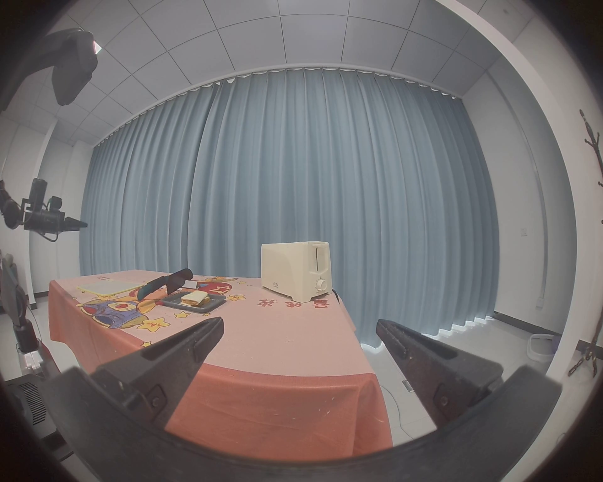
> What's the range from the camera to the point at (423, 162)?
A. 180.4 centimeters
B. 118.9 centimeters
B
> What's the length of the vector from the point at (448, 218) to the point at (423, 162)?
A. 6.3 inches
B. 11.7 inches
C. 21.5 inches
C
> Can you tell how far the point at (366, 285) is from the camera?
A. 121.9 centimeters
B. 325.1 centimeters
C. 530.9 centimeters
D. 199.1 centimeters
A
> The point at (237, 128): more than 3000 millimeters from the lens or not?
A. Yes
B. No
B
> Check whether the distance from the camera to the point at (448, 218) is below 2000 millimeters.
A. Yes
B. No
A
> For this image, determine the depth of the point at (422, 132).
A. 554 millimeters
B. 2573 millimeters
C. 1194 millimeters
C
